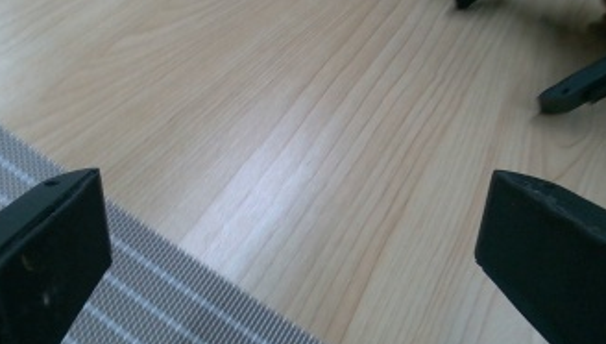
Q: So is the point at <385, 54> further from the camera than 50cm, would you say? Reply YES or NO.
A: NO.
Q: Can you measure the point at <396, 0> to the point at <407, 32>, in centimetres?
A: 3.2cm.
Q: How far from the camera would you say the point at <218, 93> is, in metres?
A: 0.211m.
